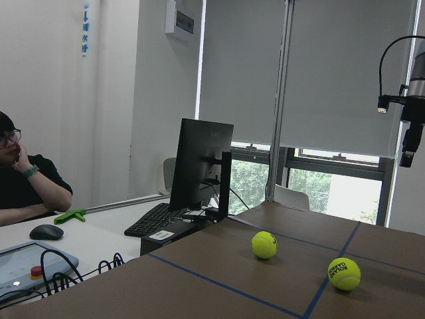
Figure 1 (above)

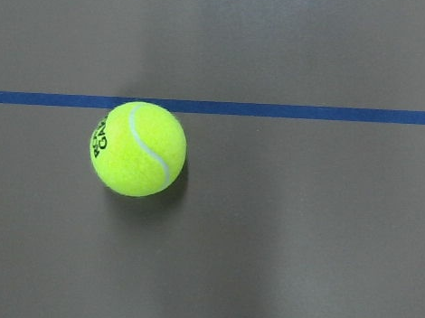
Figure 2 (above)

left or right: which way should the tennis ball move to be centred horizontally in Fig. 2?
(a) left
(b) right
(b)
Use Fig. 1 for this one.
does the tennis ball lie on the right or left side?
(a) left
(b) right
(b)
